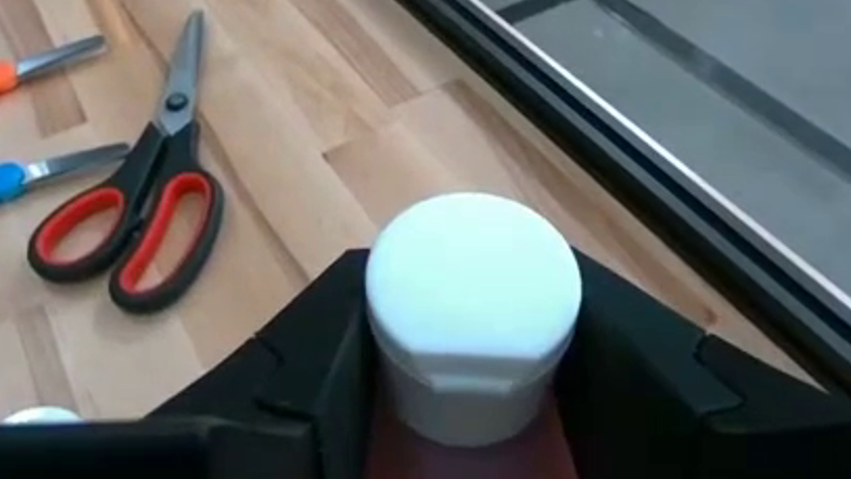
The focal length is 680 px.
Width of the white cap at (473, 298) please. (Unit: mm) 26 mm
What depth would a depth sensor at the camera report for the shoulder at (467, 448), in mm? 94 mm
